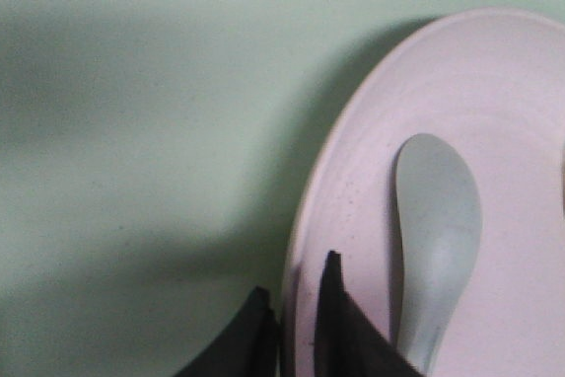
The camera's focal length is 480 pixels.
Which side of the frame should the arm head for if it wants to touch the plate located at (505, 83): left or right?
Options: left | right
right
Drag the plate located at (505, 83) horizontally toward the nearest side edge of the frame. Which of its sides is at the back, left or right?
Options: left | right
left
